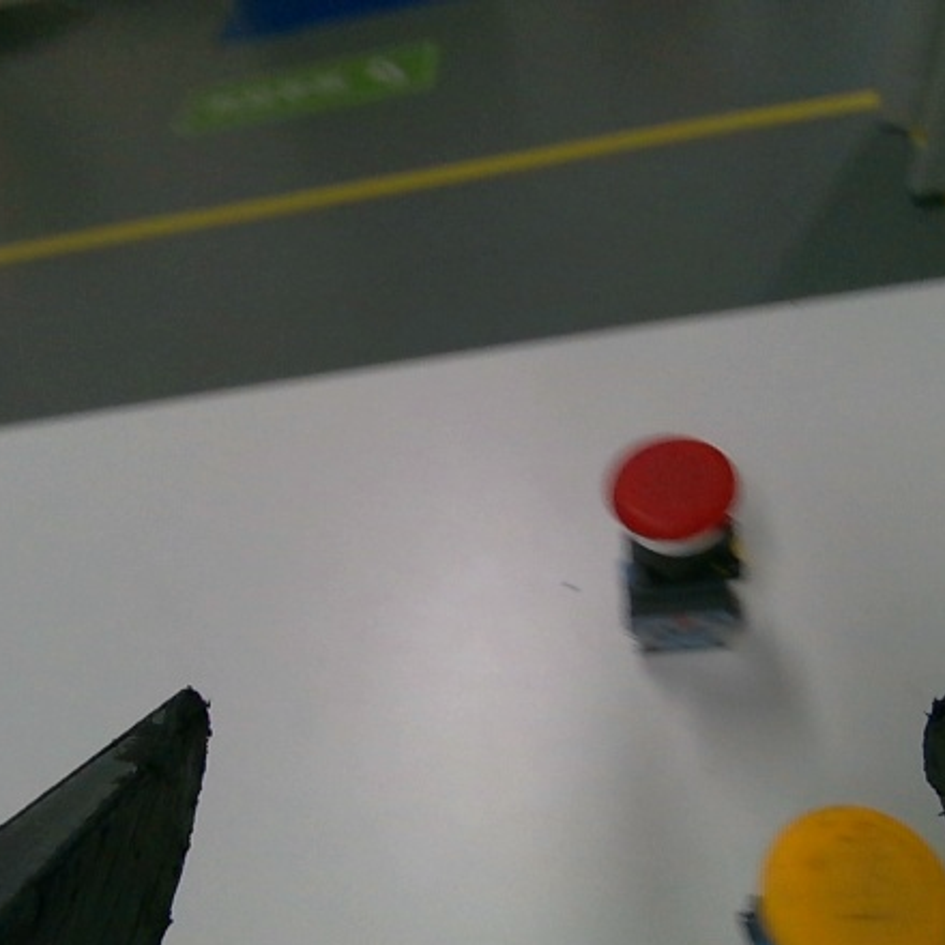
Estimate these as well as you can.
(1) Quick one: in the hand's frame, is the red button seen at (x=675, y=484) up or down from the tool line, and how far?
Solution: 5.6 cm down
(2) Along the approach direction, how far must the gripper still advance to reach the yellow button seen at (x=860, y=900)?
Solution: ~4.3 cm
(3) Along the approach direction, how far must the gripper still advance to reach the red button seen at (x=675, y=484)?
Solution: ~16.9 cm
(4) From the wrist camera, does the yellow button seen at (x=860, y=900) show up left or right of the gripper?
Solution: right
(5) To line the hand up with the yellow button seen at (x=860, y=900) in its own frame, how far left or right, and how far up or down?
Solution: 7.4 cm right, then 9.3 cm down
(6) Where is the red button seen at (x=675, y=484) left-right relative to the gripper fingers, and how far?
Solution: 5.3 cm right
